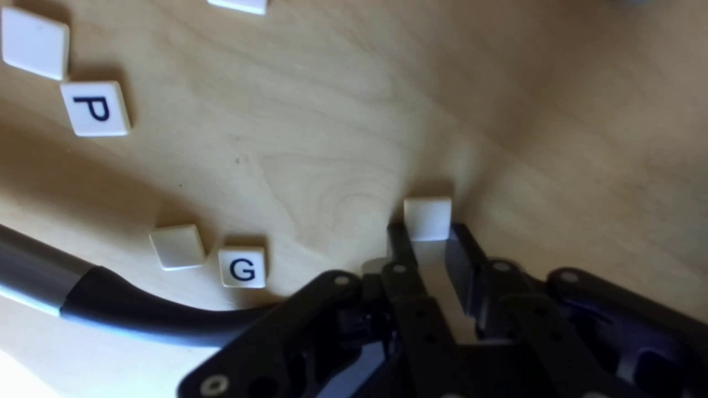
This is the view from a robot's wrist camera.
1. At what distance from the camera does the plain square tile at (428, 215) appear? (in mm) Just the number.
164
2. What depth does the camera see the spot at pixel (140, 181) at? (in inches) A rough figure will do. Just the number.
6
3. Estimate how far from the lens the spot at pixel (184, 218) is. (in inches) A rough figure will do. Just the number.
7
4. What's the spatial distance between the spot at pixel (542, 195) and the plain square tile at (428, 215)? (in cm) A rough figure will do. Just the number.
5
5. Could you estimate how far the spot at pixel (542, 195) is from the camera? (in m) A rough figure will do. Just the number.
0.16
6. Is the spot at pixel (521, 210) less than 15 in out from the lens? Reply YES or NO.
YES
